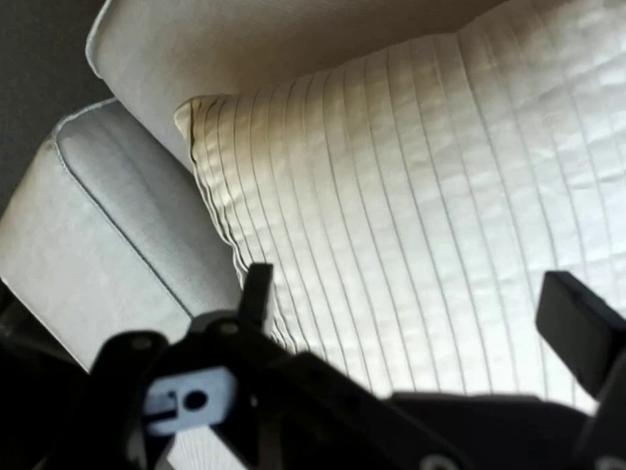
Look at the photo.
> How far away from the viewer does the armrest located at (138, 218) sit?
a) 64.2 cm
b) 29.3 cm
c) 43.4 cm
c
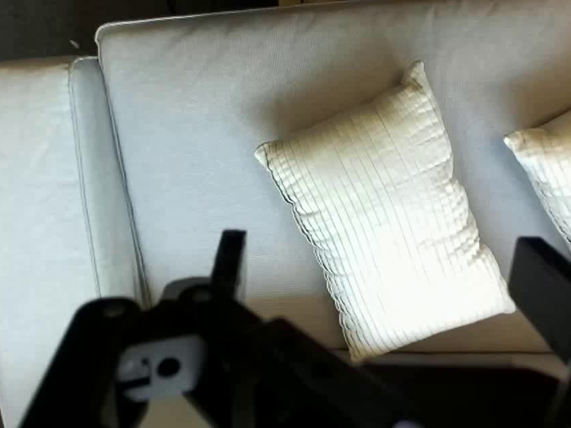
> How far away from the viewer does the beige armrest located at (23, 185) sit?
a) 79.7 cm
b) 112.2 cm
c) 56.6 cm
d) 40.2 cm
a
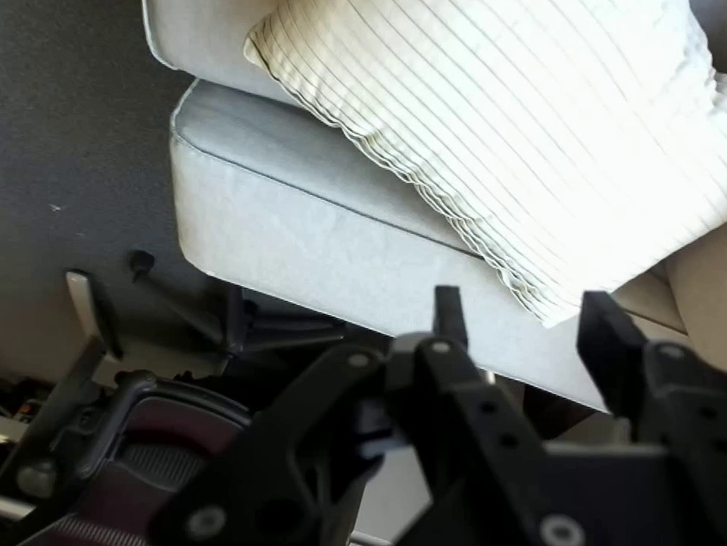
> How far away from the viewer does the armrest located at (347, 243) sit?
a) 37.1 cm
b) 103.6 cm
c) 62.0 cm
c
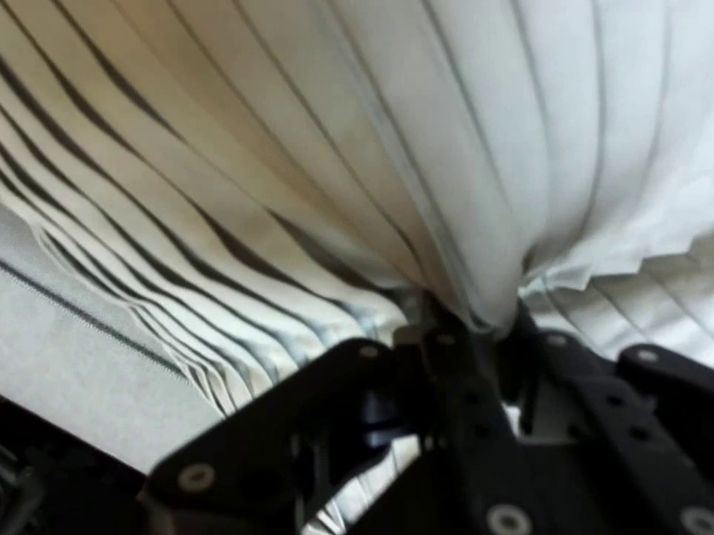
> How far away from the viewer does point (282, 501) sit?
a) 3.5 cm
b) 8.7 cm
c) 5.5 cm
b
